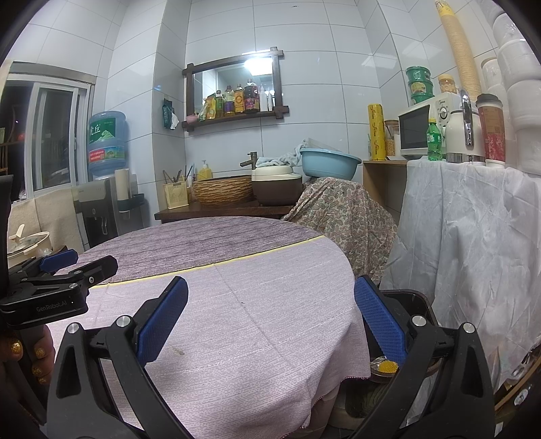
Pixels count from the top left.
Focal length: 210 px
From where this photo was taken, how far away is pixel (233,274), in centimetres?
38.4 cm.
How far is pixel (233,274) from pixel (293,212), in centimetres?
61.6 cm.
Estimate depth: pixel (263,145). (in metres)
1.361 m.
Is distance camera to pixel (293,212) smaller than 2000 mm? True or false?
True.
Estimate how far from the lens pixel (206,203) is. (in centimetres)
109.6 cm.
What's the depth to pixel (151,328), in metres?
0.065 m.
